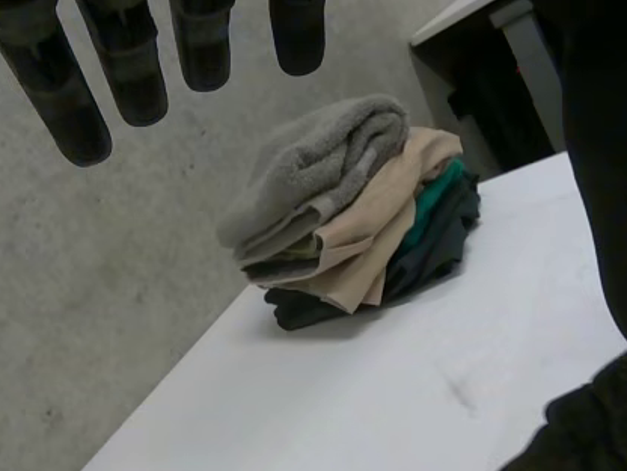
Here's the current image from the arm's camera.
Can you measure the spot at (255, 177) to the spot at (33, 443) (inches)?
approx 15.8 in
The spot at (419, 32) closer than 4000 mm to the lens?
Yes.
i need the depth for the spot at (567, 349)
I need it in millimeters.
It's 393 mm away.
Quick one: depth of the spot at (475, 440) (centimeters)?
Approximately 36.5 cm.
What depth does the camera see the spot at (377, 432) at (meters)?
Close to 0.427 m.
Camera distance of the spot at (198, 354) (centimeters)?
Its depth is about 82.0 cm.
